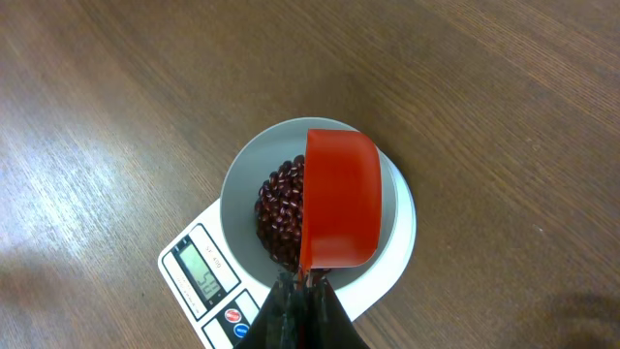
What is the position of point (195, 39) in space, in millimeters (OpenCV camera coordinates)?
(-134, -160, 373)

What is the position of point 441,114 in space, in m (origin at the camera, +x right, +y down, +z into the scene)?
(0.125, -0.055, 0.293)

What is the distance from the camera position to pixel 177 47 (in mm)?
374

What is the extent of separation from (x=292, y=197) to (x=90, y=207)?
0.247m

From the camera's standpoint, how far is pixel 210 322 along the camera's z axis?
0.885 ft

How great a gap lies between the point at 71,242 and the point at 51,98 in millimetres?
192

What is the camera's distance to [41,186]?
36.3 cm

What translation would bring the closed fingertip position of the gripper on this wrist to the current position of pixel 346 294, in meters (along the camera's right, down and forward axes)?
(0.029, 0.055, 0.141)

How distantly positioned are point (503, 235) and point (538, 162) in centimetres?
7.1

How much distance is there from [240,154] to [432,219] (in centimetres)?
17.1

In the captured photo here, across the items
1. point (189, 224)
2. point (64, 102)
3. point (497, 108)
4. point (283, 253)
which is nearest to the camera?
point (283, 253)

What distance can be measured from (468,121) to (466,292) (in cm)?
14.9

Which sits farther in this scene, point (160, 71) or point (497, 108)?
point (160, 71)

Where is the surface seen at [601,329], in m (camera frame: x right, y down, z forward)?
(0.216, 0.114, 0.230)

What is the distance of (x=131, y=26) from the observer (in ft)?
1.307

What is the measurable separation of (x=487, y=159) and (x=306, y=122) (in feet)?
0.555

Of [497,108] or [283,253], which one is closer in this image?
[283,253]

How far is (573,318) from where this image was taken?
0.235m

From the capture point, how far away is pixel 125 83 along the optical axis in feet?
1.234

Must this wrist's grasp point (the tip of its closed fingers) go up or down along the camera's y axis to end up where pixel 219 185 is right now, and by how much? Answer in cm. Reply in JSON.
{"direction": "up", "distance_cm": 2.3}

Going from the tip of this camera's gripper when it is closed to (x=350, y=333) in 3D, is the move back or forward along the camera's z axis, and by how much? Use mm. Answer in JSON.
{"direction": "back", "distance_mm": 34}

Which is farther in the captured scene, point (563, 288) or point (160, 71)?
point (160, 71)

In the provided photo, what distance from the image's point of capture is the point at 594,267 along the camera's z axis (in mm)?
240

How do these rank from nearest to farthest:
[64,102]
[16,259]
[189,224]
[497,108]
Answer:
[497,108] < [189,224] < [16,259] < [64,102]

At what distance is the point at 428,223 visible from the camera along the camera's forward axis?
10.67 inches

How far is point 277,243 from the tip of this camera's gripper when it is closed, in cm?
15.0

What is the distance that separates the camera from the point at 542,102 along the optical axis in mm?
278
